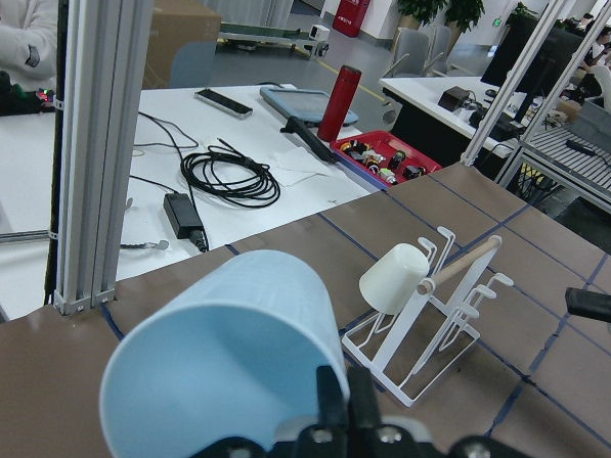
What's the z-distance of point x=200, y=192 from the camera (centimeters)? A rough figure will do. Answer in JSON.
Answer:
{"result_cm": 101}
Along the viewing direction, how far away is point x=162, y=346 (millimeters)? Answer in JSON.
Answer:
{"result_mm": 174}
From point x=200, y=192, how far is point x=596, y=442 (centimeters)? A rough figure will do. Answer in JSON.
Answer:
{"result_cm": 83}
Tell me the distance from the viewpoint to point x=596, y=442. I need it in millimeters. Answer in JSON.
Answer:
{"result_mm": 695}
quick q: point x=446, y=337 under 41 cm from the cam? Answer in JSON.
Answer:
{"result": false}
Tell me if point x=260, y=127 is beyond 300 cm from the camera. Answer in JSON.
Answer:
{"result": false}
